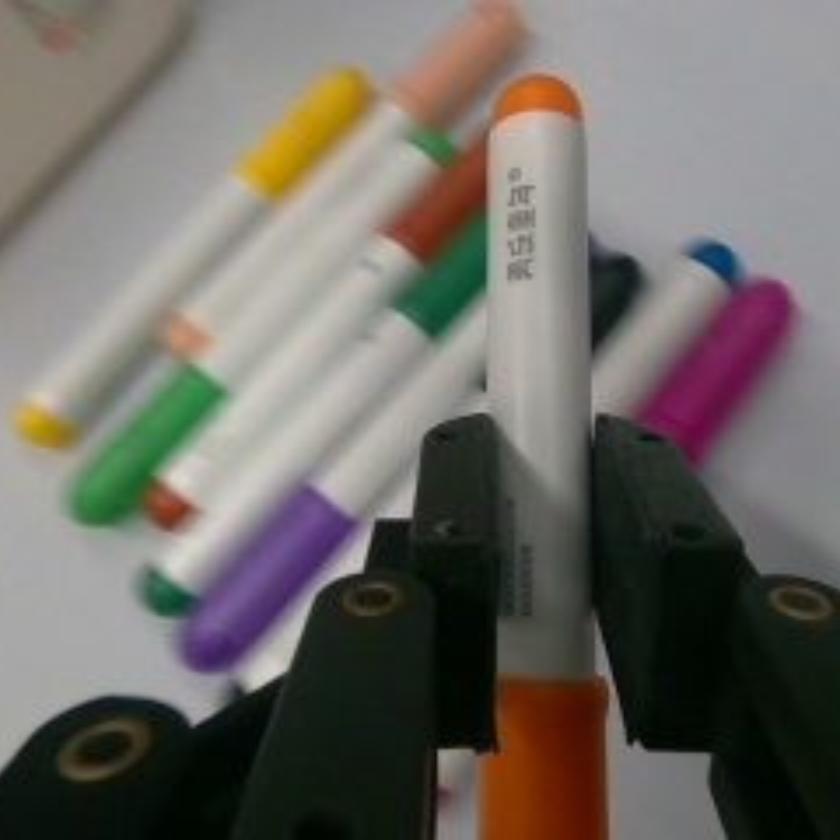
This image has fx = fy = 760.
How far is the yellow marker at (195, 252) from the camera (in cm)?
20.3
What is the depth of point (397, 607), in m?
0.069
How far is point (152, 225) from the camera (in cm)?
21.8
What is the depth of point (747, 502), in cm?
16.1
